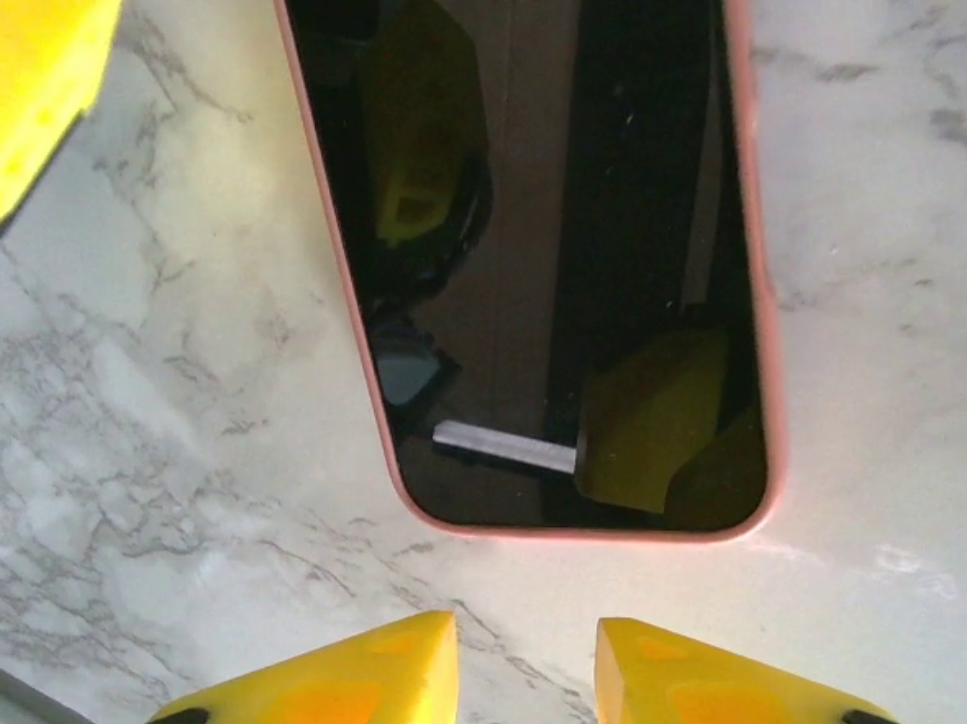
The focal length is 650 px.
From the fingertips, how would one move along the gripper's axes to arrive at the pink phone case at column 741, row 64?
[A] left by 3.0 cm / down by 7.7 cm / forward by 3.4 cm [B] left by 3.0 cm / up by 7.7 cm / forward by 3.4 cm [C] right by 3.0 cm / down by 7.7 cm / forward by 3.4 cm [D] right by 3.0 cm / up by 7.7 cm / forward by 3.4 cm
D
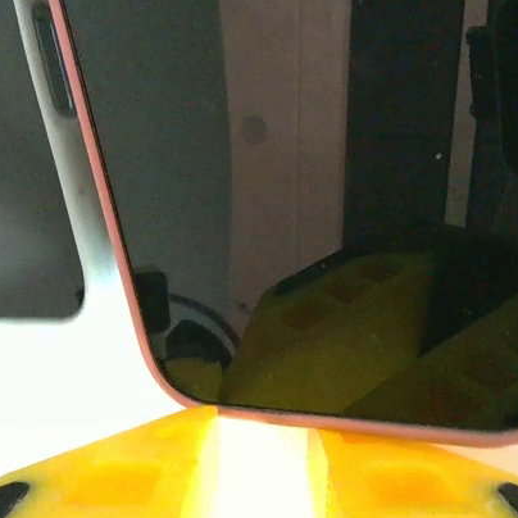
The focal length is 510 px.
From the fingertips, how would one move along the gripper's axes to arrive at the phone at column 344, row 259?
[A] right by 1.2 cm / down by 3.6 cm / back by 0.0 cm [B] right by 1.2 cm / up by 3.6 cm / back by 0.0 cm
B
